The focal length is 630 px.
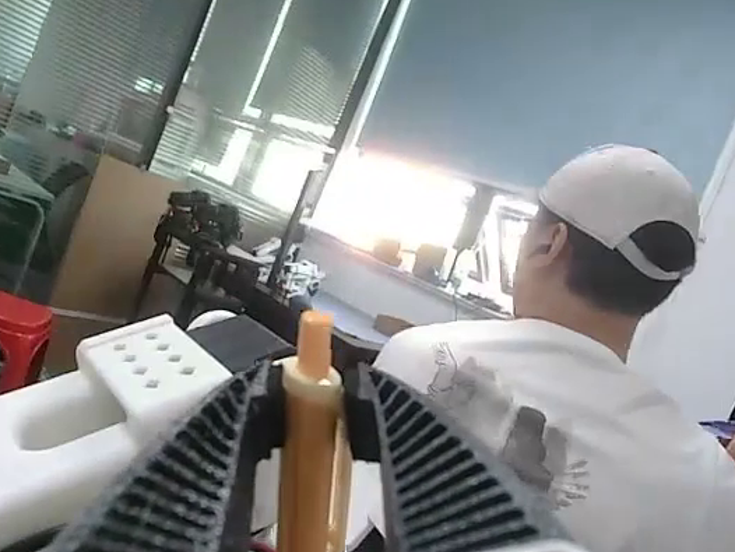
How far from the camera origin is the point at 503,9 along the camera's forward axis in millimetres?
2738

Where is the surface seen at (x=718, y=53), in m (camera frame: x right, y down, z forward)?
(1.191, -0.754, 2.171)

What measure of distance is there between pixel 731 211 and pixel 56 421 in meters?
2.27

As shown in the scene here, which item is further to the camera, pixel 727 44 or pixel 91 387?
pixel 727 44

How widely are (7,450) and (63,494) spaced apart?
0.060 feet

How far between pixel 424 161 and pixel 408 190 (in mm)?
147

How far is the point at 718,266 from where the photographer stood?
203.9 cm

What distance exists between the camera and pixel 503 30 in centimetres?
271.1

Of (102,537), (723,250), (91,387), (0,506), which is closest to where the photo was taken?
(102,537)

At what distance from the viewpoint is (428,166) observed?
2736 millimetres

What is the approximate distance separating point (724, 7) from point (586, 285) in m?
2.03

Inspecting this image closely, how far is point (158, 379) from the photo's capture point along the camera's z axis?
166mm

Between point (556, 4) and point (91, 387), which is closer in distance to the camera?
point (91, 387)

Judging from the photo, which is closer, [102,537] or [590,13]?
[102,537]

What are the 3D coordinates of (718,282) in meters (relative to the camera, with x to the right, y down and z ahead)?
(1.111, 0.022, 2.029)

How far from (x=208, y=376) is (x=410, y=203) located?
2587 mm

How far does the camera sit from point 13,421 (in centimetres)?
15.8

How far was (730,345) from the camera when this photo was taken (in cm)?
197.2

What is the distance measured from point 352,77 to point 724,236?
176.6 centimetres

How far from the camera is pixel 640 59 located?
2.33m

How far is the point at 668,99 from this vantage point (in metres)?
2.23

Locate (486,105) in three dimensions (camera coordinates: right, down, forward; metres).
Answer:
(0.499, -0.713, 2.659)

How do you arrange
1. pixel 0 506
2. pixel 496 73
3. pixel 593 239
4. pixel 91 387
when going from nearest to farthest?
pixel 0 506 < pixel 91 387 < pixel 593 239 < pixel 496 73
